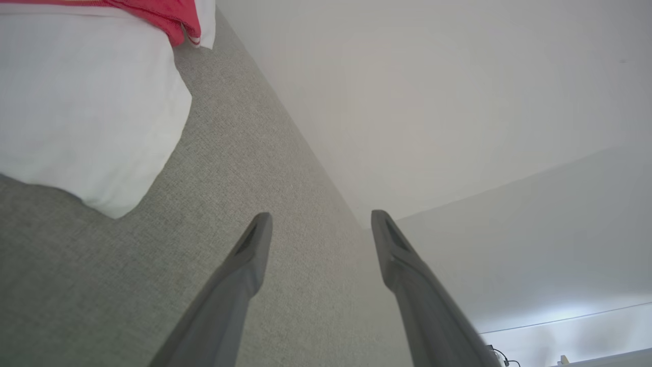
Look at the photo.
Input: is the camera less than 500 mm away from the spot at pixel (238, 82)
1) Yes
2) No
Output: 1)
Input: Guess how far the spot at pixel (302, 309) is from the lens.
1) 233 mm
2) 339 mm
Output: 1)
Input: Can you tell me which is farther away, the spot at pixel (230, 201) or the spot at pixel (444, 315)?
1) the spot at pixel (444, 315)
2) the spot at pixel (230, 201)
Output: 2)
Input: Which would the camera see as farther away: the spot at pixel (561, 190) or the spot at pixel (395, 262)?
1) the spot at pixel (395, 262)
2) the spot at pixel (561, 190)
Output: 2)
